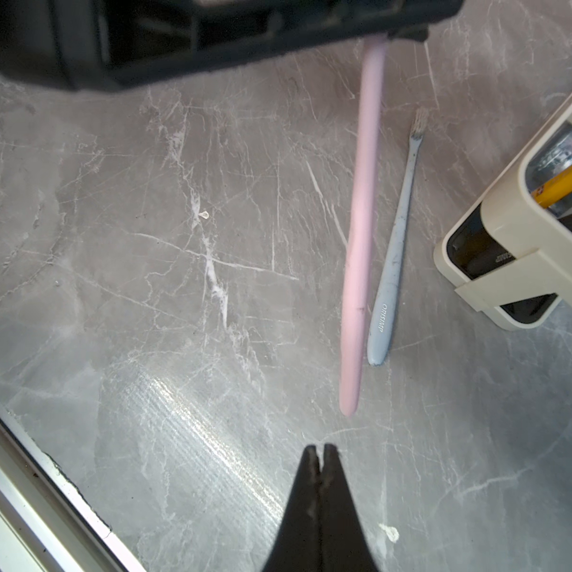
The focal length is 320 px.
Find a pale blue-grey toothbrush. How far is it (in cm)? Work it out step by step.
Pixel: (388, 289)
Edges: (374, 365), (419, 108)
Apparent size = sqrt((419 - 374)**2 + (365 - 108)**2) = 261 px
Actual size ~ 19.2 cm
Distance from the camera = focal length * actual size / apparent size = 320 * 19.2 / 261 = 23.5 cm
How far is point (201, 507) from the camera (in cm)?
21.8
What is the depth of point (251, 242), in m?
0.249
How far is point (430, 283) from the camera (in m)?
0.235
